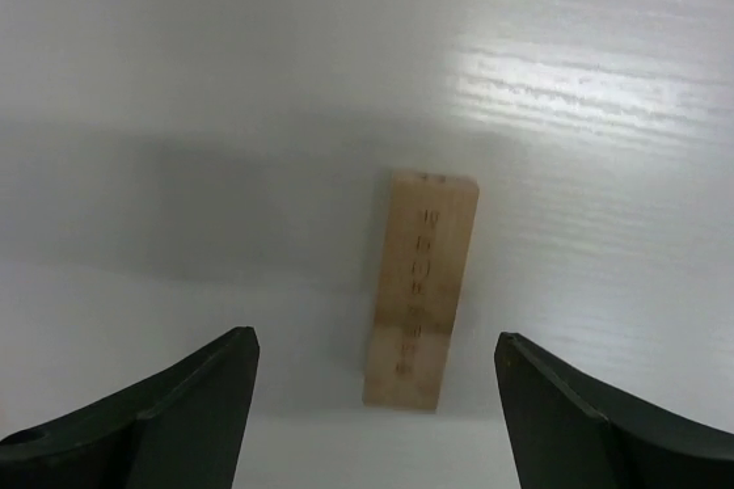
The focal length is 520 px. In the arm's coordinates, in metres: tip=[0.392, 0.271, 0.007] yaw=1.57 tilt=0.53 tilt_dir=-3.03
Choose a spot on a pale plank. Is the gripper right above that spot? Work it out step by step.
Pale plank: at (421, 291)
Going straight down, the gripper lands at: (374, 326)
Offset right in the picture ≈ 0.014 m
Offset up in the picture ≈ 0.012 m
Picture right, in the arm's axes = (cos(yaw), sin(yaw)) = (cos(1.57), sin(1.57)) = (0.001, 1.000)
Picture up, in the arm's axes = (-sin(yaw), cos(yaw)) = (-1.000, 0.001)
Move = offset right × picture right + offset up × picture up = 0.014 × (0.001, 1.000) + 0.012 × (-1.000, 0.001) = (-0.012, 0.014) m
New position = tip + move = (0.392, 0.271) + (-0.012, 0.014) = (0.380, 0.285) m
Distance to move = √((-0.012)² + 0.014²) = 0.018 m
Lined up (within 0.02 m)? 0.018 < 0.02, so yes
